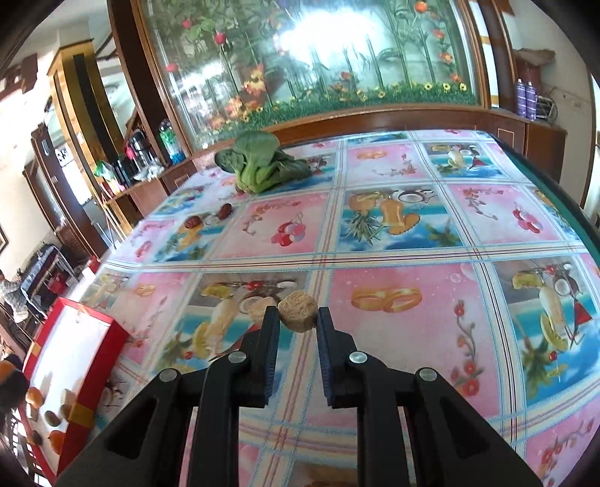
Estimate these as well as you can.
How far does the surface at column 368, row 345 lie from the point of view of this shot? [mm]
The depth is 139 mm.

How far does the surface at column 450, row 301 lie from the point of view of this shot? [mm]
The depth is 141 mm.

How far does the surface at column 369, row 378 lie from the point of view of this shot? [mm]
The depth is 67 mm.

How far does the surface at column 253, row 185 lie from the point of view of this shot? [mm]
The depth is 363 mm.

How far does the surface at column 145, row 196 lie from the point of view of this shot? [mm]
The depth is 1367 mm.

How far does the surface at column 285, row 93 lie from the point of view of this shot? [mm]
The depth is 1033 mm.

